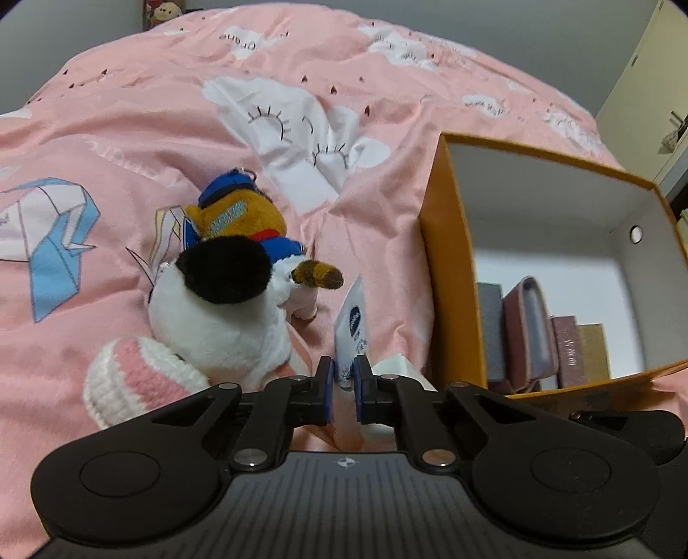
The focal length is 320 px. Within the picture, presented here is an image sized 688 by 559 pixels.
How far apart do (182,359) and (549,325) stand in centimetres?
22.6

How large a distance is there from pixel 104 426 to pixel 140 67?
543 millimetres

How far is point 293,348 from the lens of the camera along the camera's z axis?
0.613ft

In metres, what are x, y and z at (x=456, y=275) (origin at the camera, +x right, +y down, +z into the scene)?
(0.080, -0.009, 0.223)

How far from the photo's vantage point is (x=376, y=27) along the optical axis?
1.980ft

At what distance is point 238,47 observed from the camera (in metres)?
0.467

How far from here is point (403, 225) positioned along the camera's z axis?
324mm

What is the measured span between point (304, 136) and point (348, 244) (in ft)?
0.501

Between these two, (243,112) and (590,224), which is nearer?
(243,112)

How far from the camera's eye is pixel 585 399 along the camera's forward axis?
0.564ft

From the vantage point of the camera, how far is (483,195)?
0.308 m

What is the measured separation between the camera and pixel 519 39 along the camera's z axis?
1371 mm

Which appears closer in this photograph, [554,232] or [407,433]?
[407,433]

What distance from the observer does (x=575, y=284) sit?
30.7 centimetres

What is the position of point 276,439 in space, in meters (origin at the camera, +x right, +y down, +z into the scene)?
(-0.016, 0.035, 0.067)

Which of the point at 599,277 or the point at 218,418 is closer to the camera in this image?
the point at 218,418

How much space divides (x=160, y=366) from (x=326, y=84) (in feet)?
1.629

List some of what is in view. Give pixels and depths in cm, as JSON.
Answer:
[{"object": "orange-and-blue plush keychain", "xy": [240, 219], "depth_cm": 22.1}, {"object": "white Vaseline tube", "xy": [354, 331], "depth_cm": 14.3}, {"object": "black-and-white plush", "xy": [223, 309], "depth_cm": 14.1}, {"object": "orange container", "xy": [442, 275], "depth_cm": 25.6}]
